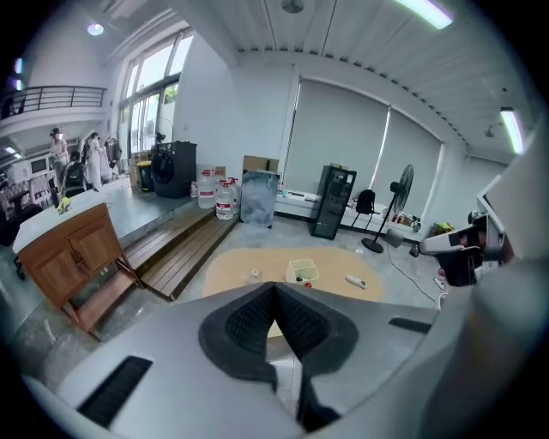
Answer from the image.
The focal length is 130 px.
Comparing how far the point at (196, 229) and the table at pixel (232, 269) are from the camera, the nearer is the table at pixel (232, 269).
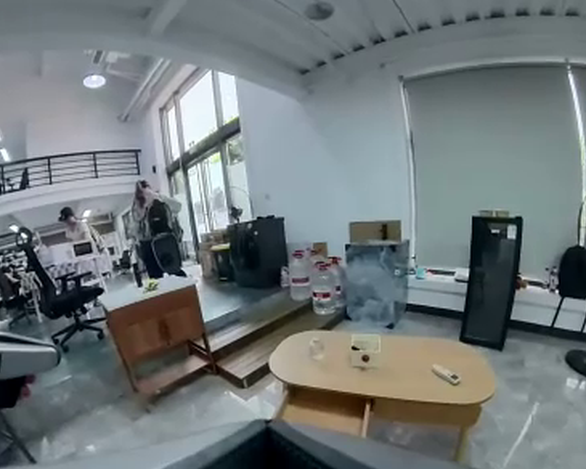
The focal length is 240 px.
Comparing how far the point at (394, 386) and the table at pixel (387, 363) are from the camera, the nearer is the point at (394, 386).
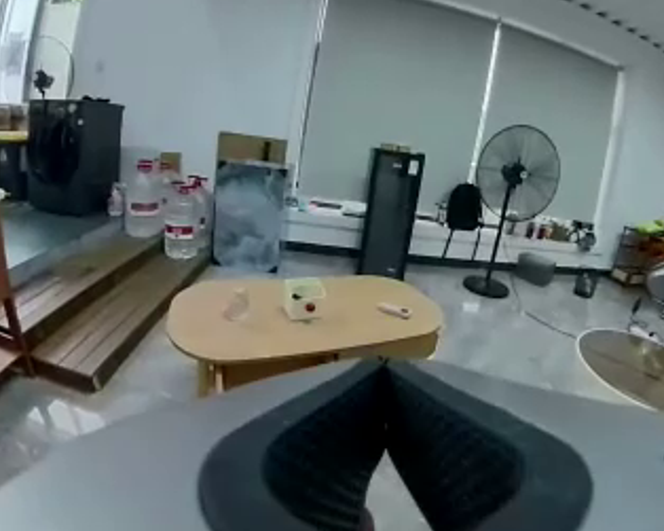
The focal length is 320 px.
Comparing how far the table at pixel (303, 333) and the point at (125, 221) are from the camera, the nearer is the table at pixel (303, 333).
